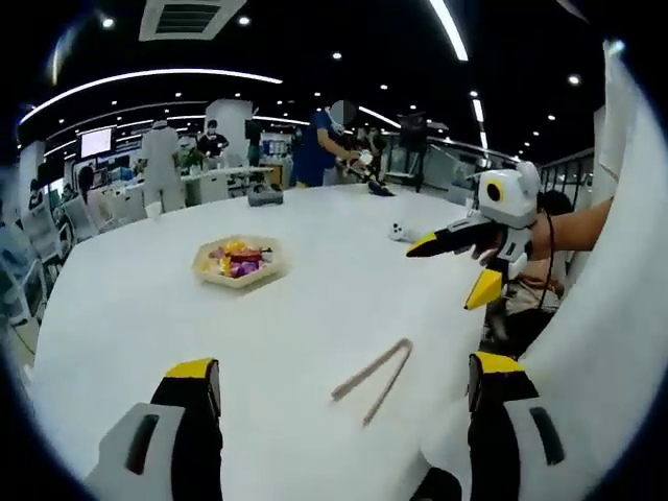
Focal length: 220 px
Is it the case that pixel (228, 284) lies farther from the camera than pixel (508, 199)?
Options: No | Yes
Yes
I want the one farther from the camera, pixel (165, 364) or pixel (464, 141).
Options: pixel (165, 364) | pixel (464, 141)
pixel (464, 141)
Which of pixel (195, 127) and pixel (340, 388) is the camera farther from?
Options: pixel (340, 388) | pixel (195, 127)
pixel (195, 127)
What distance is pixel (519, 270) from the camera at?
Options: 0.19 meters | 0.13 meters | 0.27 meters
0.19 meters
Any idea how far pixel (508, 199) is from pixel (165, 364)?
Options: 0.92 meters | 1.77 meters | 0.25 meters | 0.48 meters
0.48 meters
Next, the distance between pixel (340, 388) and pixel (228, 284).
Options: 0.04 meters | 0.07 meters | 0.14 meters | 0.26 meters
0.26 meters
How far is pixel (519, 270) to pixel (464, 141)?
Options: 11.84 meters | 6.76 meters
6.76 meters
